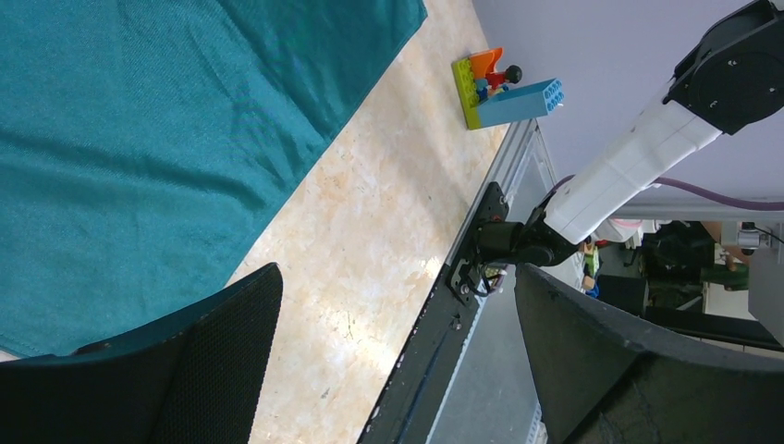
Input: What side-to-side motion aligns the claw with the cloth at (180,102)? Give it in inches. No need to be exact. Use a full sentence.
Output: Seen from the wrist camera, the cloth at (180,102) is offset from the fingertips by 6 inches left.
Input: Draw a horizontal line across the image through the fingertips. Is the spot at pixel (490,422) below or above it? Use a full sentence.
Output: In the image, the spot at pixel (490,422) is below the fingertips.
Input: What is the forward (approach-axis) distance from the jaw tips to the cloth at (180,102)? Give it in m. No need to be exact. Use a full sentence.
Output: Along where the gripper points, the separation between its tips and the cloth at (180,102) is 0.17 metres.
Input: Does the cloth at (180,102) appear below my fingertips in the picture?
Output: No.
